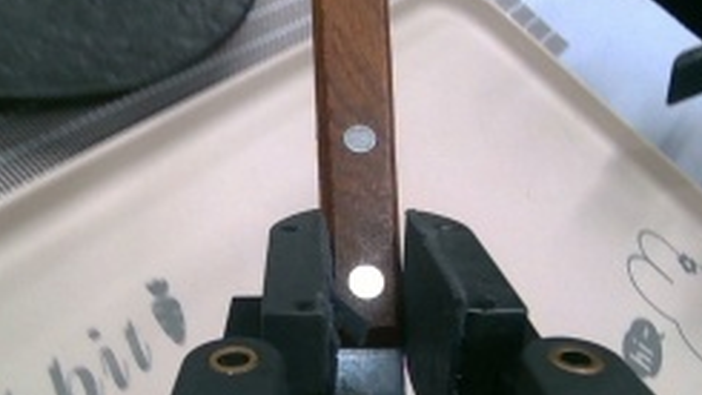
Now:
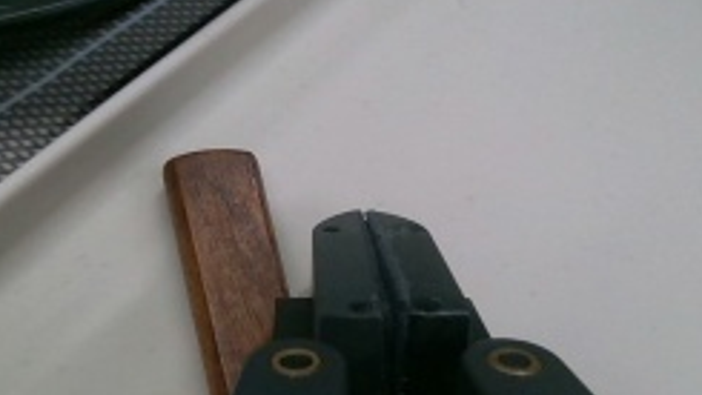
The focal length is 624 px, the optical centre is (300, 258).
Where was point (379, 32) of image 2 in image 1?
[269, 133]
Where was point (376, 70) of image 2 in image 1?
[264, 154]
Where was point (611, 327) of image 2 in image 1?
hidden
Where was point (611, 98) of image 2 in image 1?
[414, 191]
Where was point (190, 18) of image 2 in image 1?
[153, 109]
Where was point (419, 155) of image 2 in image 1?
[284, 205]
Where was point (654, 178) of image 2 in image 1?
hidden
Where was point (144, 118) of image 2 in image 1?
[120, 158]
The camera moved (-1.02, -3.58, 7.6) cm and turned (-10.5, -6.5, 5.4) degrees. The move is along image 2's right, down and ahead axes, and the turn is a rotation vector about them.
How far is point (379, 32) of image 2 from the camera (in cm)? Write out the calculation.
Same point in image 1: (269, 133)
Lens distortion: small
Corrected for the turn = (269, 133) rotated by (10.5, 6.5, -5.4) degrees = (322, 9)
Disparity in x = 322 - 379 = -57 px
Pixels from centre = 322 - 300 = 22 px
Depth = (focal length * move right - pixels from centre * move ahead) / disparity = (624 * (-1.02) - 22 * 7.6) / (-57) = (-636.48 - 167.2) / (-57) = -803.68 / (-57) = 14.1 cm
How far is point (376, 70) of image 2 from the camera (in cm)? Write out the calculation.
Same point in image 1: (264, 154)
Lens distortion: small
Corrected for the turn = (264, 154) rotated by (10.5, 6.5, -5.4) degrees = (319, 32)
Disparity in x = 319 - 376 = -57 px
Pixels from centre = 319 - 300 = 19 px
Depth = (focal length * move right - pixels from centre * move ahead) / disparity = (624 * (-1.02) - 19 * 7.6) / (-57) = (-636.48 - 144.4) / (-57) = -780.88 / (-57) = 13.7 cm
